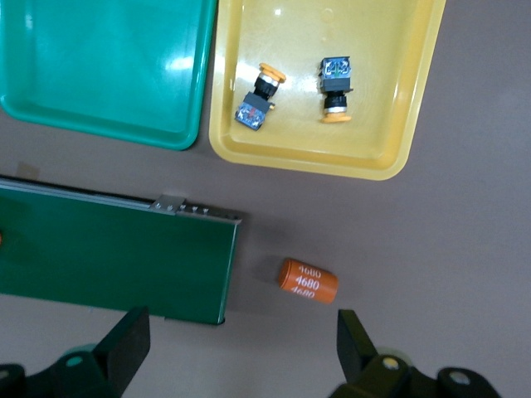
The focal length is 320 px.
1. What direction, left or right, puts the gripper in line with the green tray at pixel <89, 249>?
The green tray at pixel <89, 249> is positioned to the gripper's left.
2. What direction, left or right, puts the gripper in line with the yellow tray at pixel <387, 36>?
The yellow tray at pixel <387, 36> is positioned to the gripper's right.
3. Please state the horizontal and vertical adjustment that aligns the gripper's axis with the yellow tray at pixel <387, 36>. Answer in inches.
The in-plane displacement from the gripper axis to the yellow tray at pixel <387, 36> amounts to 6.6in to the right and 9.5in up.
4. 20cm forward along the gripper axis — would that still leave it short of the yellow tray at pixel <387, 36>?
yes
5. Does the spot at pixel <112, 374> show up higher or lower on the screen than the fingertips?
The spot at pixel <112, 374> is lower in the frame.
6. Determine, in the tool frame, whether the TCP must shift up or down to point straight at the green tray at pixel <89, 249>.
For pointing at the green tray at pixel <89, 249>, the required vertical shift in the gripper's frame is down.
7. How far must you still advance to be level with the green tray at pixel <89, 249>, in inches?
The forward distance from the fingertips along the gripper's axis to the green tray at pixel <89, 249> is 9.5in.
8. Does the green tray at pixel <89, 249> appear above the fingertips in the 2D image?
Yes.
